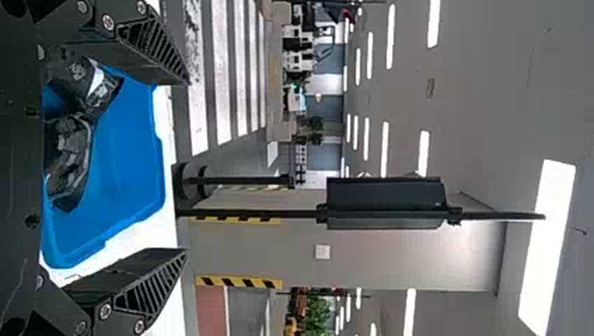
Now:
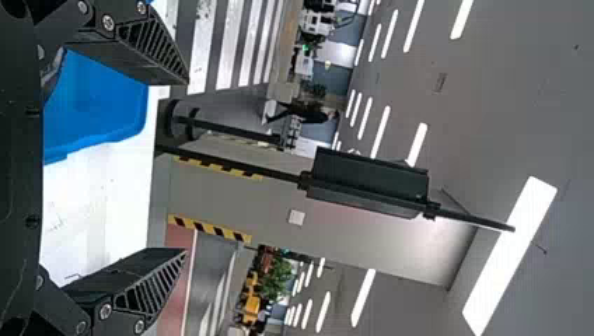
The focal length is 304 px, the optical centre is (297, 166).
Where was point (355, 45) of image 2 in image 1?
[340, 73]
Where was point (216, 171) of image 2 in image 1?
[233, 223]
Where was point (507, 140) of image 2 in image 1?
[511, 129]
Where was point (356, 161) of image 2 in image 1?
[368, 183]
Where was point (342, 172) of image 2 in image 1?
[357, 198]
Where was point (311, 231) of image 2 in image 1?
[340, 263]
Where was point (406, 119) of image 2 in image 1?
[407, 130]
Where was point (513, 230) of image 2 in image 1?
[544, 217]
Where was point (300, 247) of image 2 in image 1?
[333, 280]
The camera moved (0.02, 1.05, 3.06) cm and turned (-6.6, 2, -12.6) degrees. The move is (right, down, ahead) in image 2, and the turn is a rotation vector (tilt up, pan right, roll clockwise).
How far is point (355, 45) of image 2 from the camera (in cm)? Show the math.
Match in image 1: (340, 73)
Lens distortion: small
With the camera's turn undone = (340, 73) rotated by (6.6, -2, 12.6) degrees = (355, 45)
Disparity in x = 355 − 355 = 0 px, too small to triangulate
Estimated depth ≈ 1177.3 cm
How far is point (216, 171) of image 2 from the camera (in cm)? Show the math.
Match in image 1: (233, 223)
Lens distortion: small
With the camera's turn undone = (233, 223) rotated by (6.6, -2, 12.6) degrees = (216, 172)
Disparity in y = 172 − 171 = 1 px, too small to triangulate
Estimated depth ≈ 262.7 cm
